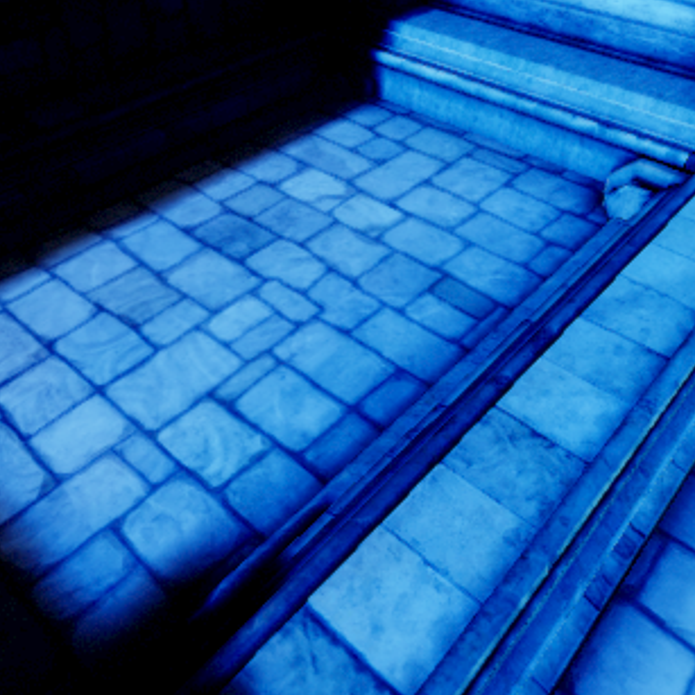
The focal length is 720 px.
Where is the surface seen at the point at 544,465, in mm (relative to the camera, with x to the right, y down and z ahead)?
(667, 377, 2544)

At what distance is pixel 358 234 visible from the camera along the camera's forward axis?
4.10 m

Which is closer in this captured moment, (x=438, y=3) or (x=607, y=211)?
(x=607, y=211)

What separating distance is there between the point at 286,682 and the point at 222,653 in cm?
19

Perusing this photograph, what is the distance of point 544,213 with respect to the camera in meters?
4.29

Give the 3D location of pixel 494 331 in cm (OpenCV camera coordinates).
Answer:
(70, -10, 347)

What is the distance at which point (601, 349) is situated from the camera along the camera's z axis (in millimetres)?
2935

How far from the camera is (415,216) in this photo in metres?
4.24

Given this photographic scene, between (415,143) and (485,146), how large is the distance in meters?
0.48

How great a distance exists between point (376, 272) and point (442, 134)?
165 cm

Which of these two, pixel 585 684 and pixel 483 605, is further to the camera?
pixel 585 684

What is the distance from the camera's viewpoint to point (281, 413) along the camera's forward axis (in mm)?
3189

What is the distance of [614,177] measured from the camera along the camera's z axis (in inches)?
170

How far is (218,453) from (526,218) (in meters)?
2.34

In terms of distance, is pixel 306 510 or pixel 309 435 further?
pixel 309 435

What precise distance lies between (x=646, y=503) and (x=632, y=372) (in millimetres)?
499

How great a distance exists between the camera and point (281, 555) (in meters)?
2.50

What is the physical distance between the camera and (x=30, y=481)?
9.64 feet

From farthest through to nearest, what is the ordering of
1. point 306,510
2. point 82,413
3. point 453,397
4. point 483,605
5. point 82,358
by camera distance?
point 82,358, point 82,413, point 453,397, point 306,510, point 483,605

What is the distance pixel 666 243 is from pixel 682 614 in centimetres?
168

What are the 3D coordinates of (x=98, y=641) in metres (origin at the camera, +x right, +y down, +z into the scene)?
(-0.81, 0.93, 2.50)

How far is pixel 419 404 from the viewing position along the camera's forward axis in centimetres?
313

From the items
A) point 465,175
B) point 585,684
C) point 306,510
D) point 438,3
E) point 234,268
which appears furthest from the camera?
point 438,3
